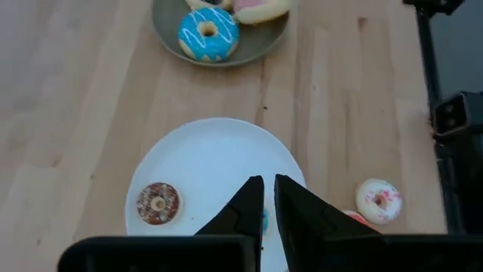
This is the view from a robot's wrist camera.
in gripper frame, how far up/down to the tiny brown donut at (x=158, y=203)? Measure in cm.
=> down 10.4 cm
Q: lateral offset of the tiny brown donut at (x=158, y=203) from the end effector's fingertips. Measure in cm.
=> left 10.5 cm
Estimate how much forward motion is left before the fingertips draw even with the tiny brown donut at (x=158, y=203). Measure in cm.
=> 13.2 cm
